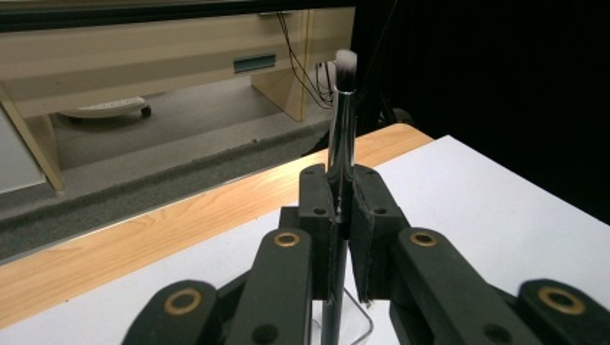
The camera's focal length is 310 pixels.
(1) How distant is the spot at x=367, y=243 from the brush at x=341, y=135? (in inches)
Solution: 1.2 inches
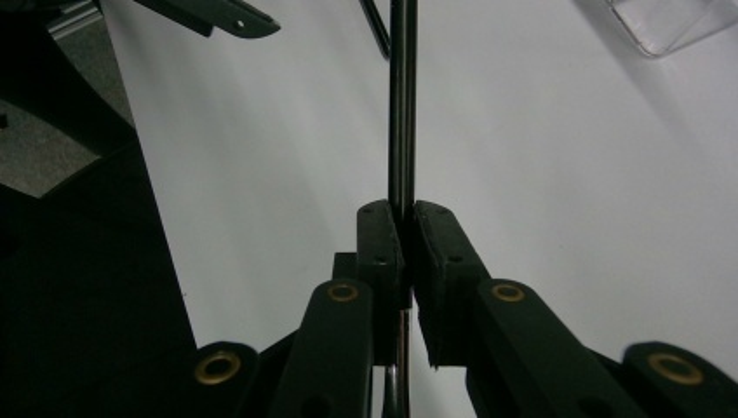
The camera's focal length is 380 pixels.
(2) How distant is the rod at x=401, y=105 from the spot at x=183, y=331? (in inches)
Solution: 8.0 inches
